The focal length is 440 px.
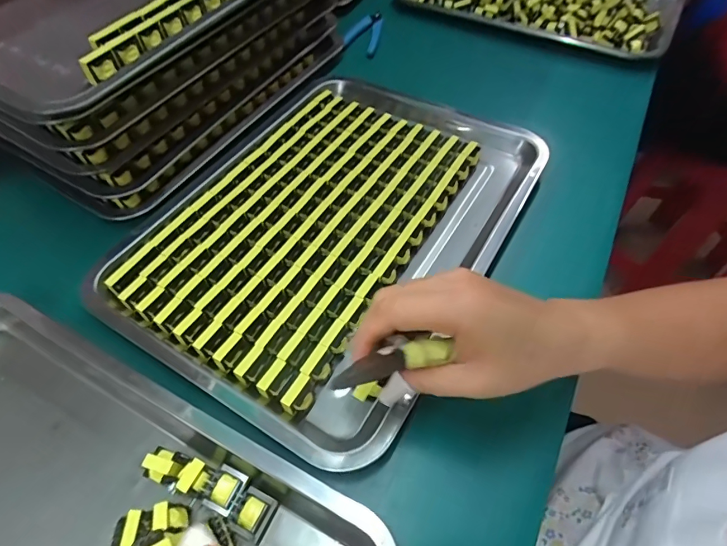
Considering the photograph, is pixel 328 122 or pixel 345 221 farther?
pixel 328 122

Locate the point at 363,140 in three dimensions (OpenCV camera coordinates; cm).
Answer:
(0.0, -14.1, 46.4)

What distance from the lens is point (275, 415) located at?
0.293m

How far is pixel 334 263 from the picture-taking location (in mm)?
365

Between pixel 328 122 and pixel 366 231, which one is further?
pixel 328 122

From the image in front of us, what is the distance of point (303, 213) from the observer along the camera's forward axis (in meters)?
0.405

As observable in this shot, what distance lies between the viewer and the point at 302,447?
0.279 metres

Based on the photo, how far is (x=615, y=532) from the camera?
11.01 inches

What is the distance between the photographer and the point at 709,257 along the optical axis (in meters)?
1.289

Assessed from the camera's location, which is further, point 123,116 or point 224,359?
point 123,116

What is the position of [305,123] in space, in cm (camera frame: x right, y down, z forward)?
(-6.4, -16.7, 48.7)

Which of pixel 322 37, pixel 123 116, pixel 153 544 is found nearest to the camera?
pixel 153 544

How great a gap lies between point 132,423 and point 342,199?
0.816 feet

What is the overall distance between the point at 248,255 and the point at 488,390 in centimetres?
22.5

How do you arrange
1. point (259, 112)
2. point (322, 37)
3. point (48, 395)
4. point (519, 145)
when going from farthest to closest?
point (322, 37)
point (259, 112)
point (519, 145)
point (48, 395)

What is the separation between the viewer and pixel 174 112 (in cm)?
43.7

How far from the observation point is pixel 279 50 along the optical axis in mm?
532

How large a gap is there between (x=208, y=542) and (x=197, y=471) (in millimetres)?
60

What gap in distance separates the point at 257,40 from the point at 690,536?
55.4 cm

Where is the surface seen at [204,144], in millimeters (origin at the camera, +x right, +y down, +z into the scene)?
(-176, -143, 482)

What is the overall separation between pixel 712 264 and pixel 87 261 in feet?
5.160

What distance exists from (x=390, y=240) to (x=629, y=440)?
27.1cm

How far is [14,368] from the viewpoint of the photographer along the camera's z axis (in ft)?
1.105
